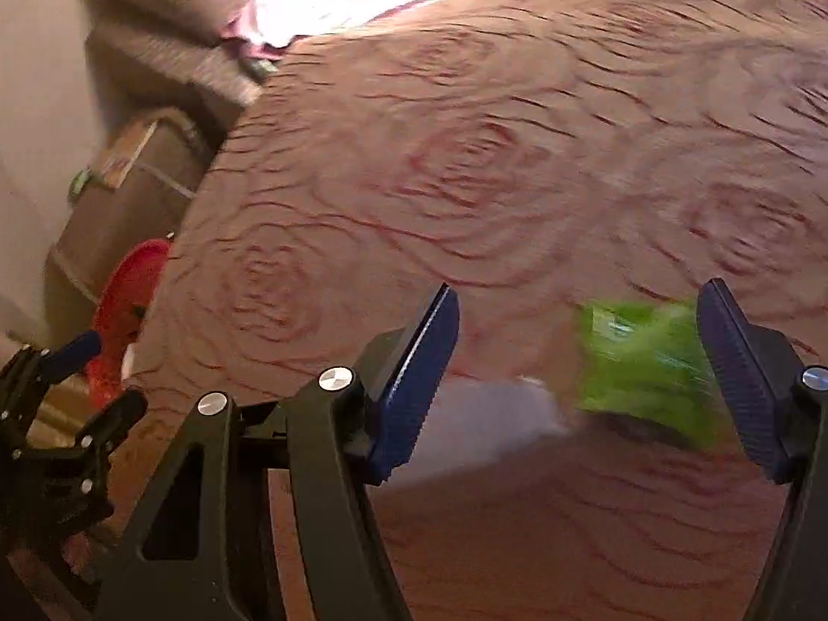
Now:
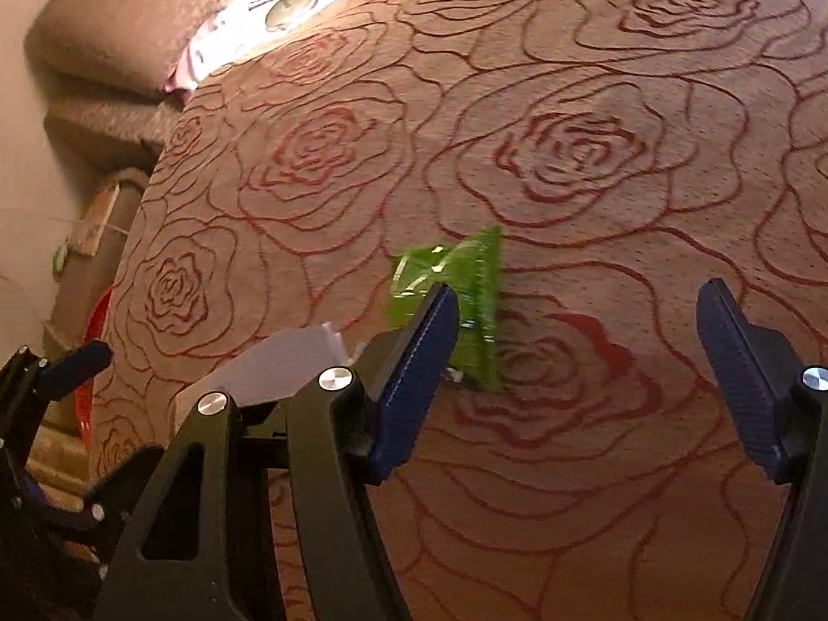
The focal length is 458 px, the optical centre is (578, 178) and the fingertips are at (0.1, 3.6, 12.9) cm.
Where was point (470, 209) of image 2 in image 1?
[660, 268]
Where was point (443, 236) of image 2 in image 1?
[633, 292]
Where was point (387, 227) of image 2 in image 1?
[571, 273]
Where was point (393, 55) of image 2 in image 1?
[553, 78]
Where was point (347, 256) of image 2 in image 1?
[518, 295]
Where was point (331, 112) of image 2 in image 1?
[483, 126]
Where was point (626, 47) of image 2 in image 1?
[796, 129]
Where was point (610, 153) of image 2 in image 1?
[790, 235]
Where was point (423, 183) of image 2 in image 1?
[606, 231]
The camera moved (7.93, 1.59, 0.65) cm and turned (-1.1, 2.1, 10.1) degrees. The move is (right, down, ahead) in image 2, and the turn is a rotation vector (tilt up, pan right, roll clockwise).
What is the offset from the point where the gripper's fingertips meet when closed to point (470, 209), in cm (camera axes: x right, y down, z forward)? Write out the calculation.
In image 1: (660, 268)
Lens distortion: small
Without the rotation = (660, 268) rotated by (1.1, -2.1, -10.1) degrees = (656, 244)
Parallax in x = 656 − 470 = 186 px
Pixels from centre = 656 − 578 = 78 px
Depth = (focal length × move right − pixels from centre × move ahead) / parallax = (458 × 7.93 − 78 × 0.65) / 186 = (3631.94 − 50.7) / 186 = 3581.24 / 186 = 19.3 cm
Right of the camera ≈ -4.7 cm
Down from the camera ≈ 1.3 cm
Offset = (right, down, depth) − fingertips = (-4.7, 1.3, 19.3) − (0.1, 3.6, 12.9) = (-4.8, -2.3, 6.4) cm
Would the fingertips close on that exact spot? no
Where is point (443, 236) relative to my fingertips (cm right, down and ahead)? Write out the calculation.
In image 1: (633, 292)
Lens distortion: small
Without the rotation = (633, 292) rotated by (1.1, -2.1, -10.1) degrees = (634, 272)
Parallax in x = 634 − 443 = 191 px
Pixels from centre = 634 − 578 = 56 px
Depth = (focal length × move right − pixels from centre × move ahead) / parallax = (458 × 7.93 − 56 × 0.65) / 191 = (3631.94 − 36.4) / 191 = 3595.54 / 191 = 18.8 cm
Right of the camera ≈ -5.8 cm
Down from the camera ≈ 2.5 cm
Offset = (right, down, depth) − fingertips = (-5.8, 2.5, 18.8) − (0.1, 3.6, 12.9) = (-5.9, -1.1, 5.9) cm
Would the fingertips close on that exact spot? no
